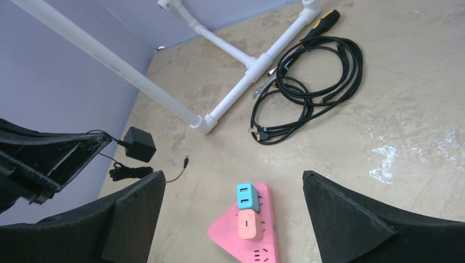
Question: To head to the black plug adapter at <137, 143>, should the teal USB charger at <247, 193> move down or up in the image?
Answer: up

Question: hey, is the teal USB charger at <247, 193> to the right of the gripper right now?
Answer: yes

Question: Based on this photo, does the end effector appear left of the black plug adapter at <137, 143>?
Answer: no

